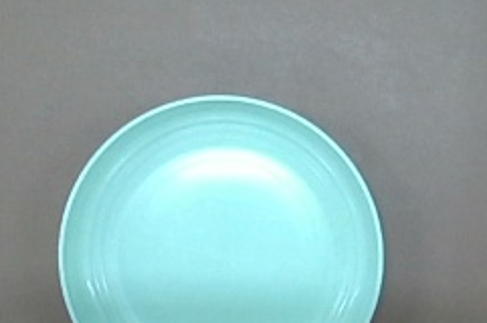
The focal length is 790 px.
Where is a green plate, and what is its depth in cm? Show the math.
Pixel: (221, 253)
Endpoints: (71, 316), (367, 197)
Size in pixels = √((367 − 71)² + (316 − 197)²) = 319 px
Real size ≈ 19.5 cm
Distance = focal length × real size / size in pixels = 790 × 19.5 / 319 = 48.3 cm
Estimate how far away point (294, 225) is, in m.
0.495
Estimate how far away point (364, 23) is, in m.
0.489
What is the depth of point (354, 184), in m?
0.475
